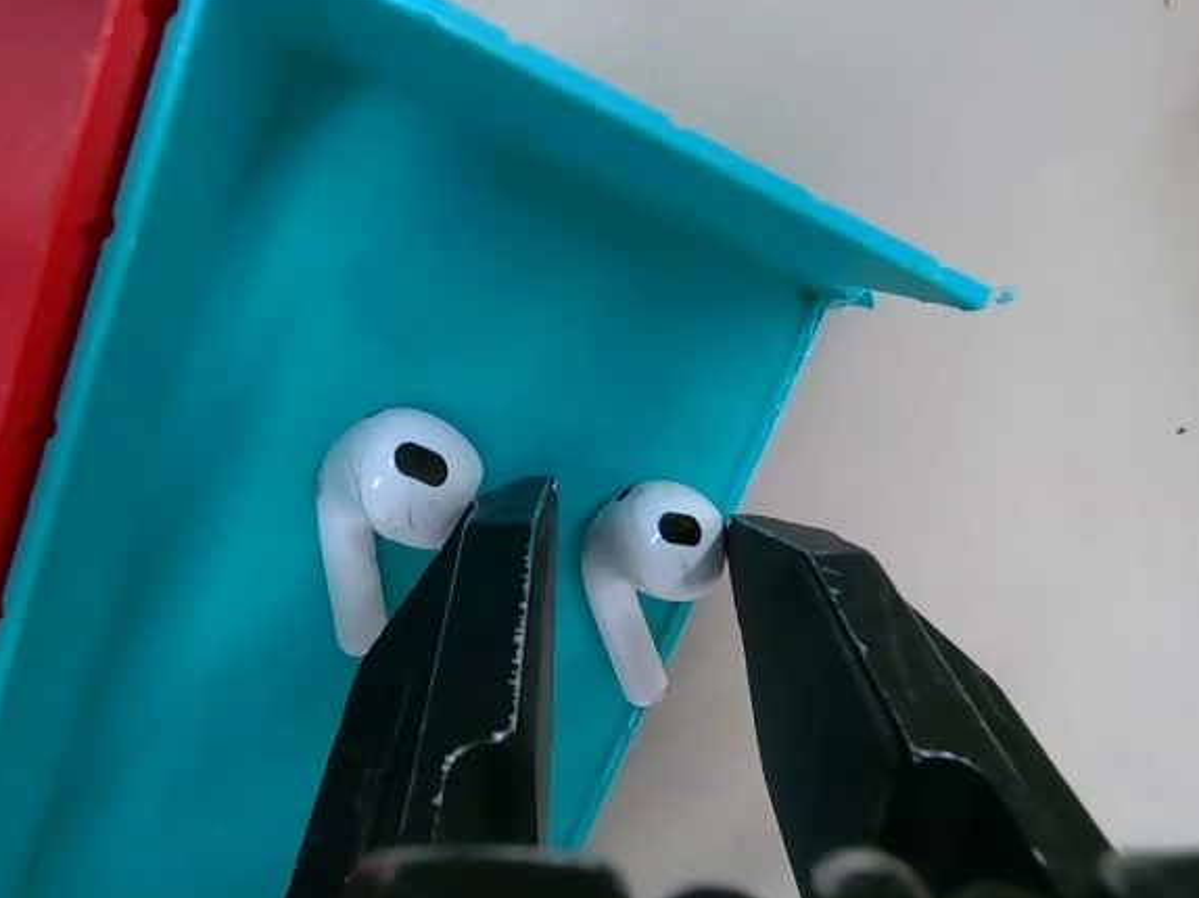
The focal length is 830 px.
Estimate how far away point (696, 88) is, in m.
0.103
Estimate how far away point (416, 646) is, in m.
0.068
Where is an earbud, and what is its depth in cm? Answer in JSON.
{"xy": [402, 475], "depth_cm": 9.2}
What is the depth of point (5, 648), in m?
0.075
